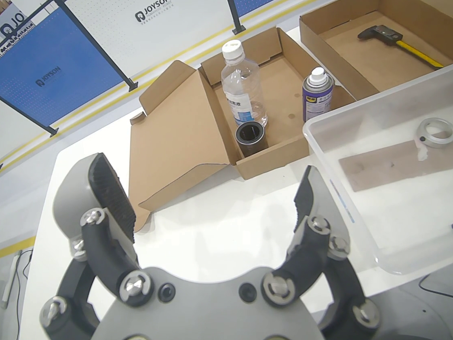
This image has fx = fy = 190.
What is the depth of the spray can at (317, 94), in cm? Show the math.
Real span ≈ 4.4 cm
Endpoints: (302, 94), (331, 95)
Span in the image = √((331 - 302)² + (95 - 94)²) = 29 px
Depth = focal length × real span / span in the image = 190 × 4.4 / 29 = 28.8 cm
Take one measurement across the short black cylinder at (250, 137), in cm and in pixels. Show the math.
Real span ≈ 4.9 cm
Endpoints: (237, 143), (264, 131)
Span in the image = √((264 - 237)² + (143 - 131)²) = 30 px
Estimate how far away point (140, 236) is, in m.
0.397
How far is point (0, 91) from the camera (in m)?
2.269
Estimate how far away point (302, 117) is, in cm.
38.5
